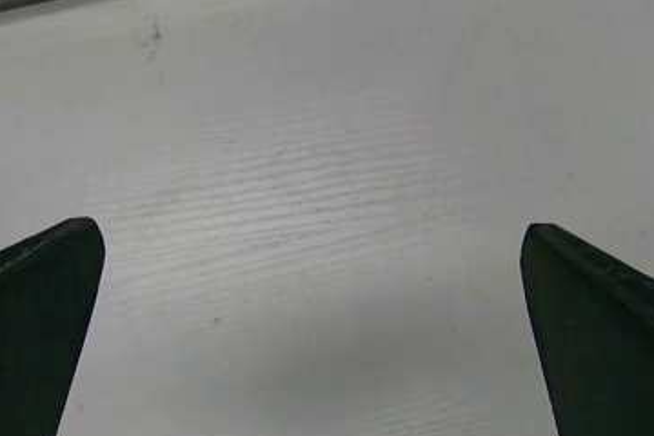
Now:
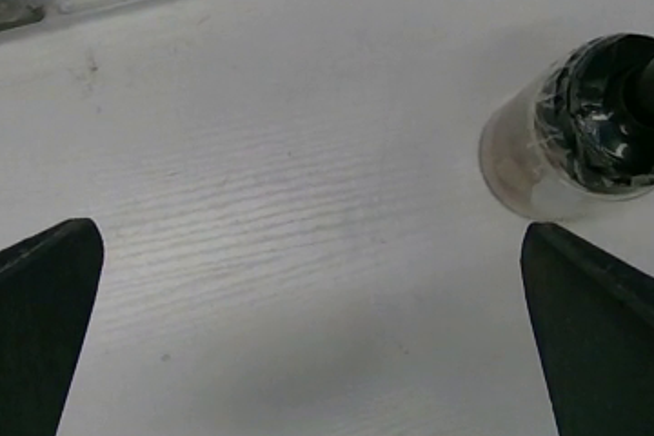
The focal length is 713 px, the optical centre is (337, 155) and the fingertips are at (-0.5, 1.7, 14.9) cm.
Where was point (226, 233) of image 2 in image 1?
[280, 202]
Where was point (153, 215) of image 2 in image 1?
[210, 181]
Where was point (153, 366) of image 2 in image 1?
[205, 328]
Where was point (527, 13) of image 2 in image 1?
out of view
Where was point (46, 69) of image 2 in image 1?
[112, 35]
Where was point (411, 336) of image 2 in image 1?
[459, 314]
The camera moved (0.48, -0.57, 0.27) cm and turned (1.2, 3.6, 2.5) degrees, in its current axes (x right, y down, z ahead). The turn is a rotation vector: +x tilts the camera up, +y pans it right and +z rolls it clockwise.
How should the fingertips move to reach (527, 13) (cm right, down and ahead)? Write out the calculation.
In image 1: out of view, so can't triangulate
Depth ≈ 37.1 cm
Right of the camera = (x - centre x) · depth / focal length = (527 - 337) · 37.1 / 713 = 9.9 cm
Down from the camera = (y - centre y) · depth / focal length = (13 - 155) · 37.1 / 713 = -7.4 cm
Offset = (right, down, depth) - fingertips = (9.9, -7.4, 37.1) - (-0.5, 1.7, 14.9) = (10.4, -9.1, 22.2) cm
Is that point where the fingertips would close? no
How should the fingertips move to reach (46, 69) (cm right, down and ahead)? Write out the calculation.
In image 1: (112, 35)
Lens distortion: small, but the parallax is too slight for a reliable depth
Depth ≈ 35.0 cm
Right of the camera = (x - centre x) · depth / focal length = (46 - 337) · 35.0 / 713 = -14.3 cm
Down from the camera = (y - centre y) · depth / focal length = (69 - 155) · 35.0 / 713 = -4.2 cm
Offset = (right, down, depth) - fingertips = (-14.3, -4.2, 35.0) - (-0.5, 1.7, 14.9) = (-13.8, -5.9, 20.1) cm
Is that point where the fingertips would close? no
